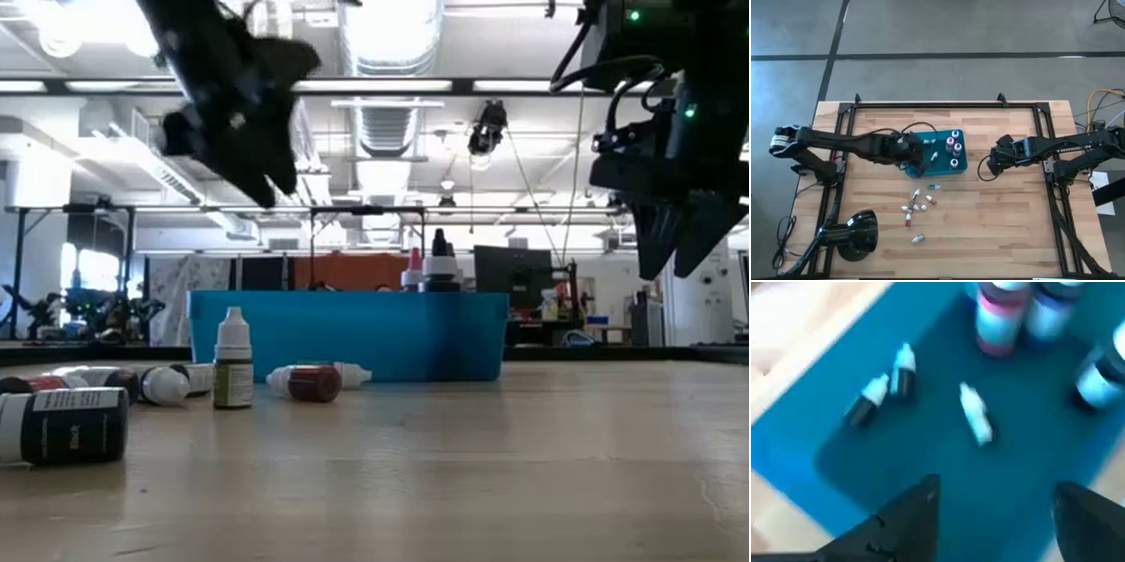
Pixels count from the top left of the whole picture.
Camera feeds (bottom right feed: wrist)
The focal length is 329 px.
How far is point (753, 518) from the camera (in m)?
0.252
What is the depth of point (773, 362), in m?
0.289
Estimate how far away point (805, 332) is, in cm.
29.8
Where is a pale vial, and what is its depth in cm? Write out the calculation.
Pixel: (976, 415)
Opposite edges: (966, 384), (986, 443)
Apparent span = √((986 - 966)² + (443 - 384)²) = 62 px
True span ≈ 5.4 cm
Depth = focal length · true span / apparent span = 329 · 5.4 / 62 = 28.7 cm
